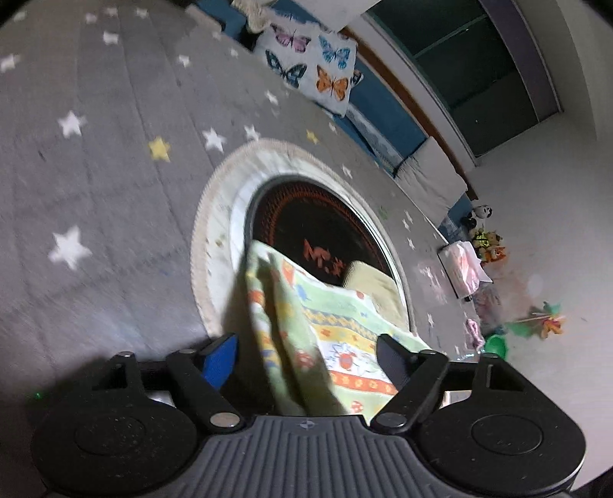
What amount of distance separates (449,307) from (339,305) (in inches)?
15.87

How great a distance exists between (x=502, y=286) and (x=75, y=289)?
2.536 meters

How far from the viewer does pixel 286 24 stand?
3.390 ft

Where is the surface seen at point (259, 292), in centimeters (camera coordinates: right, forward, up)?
(-3.4, 19.1, -1.5)

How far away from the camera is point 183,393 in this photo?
69 mm

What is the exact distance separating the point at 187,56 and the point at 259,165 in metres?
0.186

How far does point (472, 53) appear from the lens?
1.751 metres

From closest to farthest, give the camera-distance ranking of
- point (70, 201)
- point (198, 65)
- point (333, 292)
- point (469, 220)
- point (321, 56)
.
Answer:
1. point (70, 201)
2. point (333, 292)
3. point (198, 65)
4. point (321, 56)
5. point (469, 220)

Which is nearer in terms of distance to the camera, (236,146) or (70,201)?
(70,201)

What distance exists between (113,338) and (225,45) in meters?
0.441

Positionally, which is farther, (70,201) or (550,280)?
(550,280)

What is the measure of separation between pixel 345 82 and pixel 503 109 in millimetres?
2164

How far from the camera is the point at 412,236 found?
51.9cm

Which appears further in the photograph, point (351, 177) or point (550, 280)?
point (550, 280)

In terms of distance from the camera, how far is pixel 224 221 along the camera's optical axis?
208mm

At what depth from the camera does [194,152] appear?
20.8 cm

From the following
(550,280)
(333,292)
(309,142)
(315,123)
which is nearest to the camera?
(333,292)

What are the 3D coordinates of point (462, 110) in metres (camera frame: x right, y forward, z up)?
(1.566, 2.275, 1.619)

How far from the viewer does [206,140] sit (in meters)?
0.224

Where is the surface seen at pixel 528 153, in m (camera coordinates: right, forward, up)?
(2.299, 2.152, 1.214)

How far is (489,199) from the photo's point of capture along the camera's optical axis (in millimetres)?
2382

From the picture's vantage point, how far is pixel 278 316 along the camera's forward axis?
7.21 inches

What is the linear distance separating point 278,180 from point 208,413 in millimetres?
256
